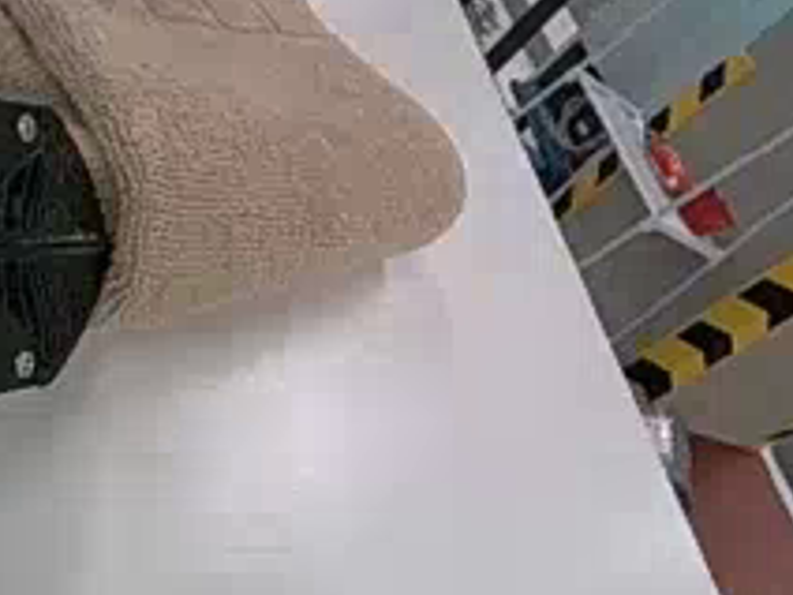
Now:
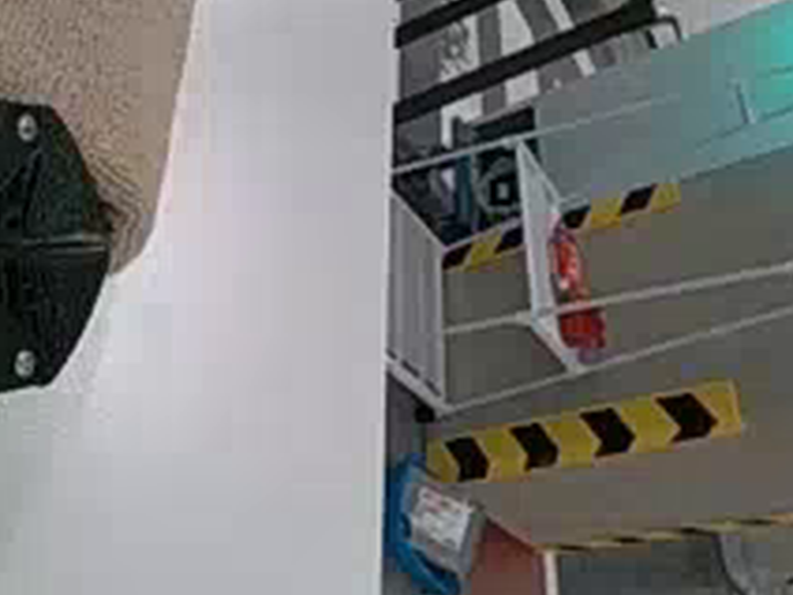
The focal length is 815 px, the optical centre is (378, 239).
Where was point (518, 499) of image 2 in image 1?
[707, 400]
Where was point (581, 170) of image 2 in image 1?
[649, 72]
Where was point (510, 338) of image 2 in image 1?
[643, 250]
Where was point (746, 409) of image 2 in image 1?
out of view
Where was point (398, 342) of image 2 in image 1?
hidden
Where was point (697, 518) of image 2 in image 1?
out of view
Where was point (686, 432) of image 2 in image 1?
out of view
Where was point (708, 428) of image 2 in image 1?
out of view
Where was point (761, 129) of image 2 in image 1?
out of view
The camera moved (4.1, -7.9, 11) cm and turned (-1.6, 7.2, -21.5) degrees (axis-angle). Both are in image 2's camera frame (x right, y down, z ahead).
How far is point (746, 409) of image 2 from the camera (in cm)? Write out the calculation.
In image 1: out of view, so can't triangulate
Estimated depth ~ 184.9 cm
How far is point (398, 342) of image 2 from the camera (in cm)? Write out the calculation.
In image 1: hidden, so can't triangulate
Estimated depth ~ 207.0 cm
